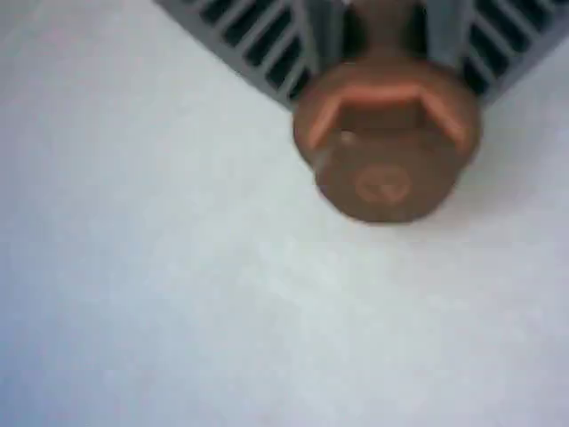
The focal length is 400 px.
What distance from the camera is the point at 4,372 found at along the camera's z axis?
11.2cm

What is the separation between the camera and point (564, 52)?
13.4 cm
